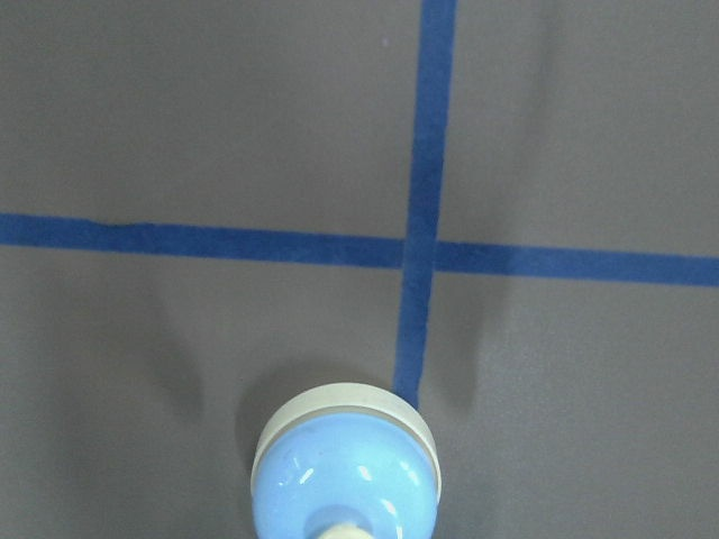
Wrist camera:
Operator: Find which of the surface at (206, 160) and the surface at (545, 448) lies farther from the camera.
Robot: The surface at (545, 448)
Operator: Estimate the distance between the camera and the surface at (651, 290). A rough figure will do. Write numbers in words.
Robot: Sixteen centimetres
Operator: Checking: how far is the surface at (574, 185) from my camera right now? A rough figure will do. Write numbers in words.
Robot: Fifteen centimetres
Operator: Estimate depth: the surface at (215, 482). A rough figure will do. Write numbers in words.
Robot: Eighteen centimetres
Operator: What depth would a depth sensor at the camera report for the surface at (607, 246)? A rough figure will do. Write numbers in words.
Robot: Sixteen centimetres
